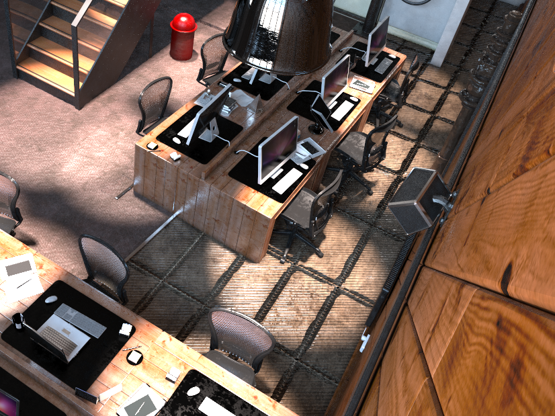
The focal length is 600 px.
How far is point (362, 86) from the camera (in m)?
7.89
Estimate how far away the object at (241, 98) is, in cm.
743.6
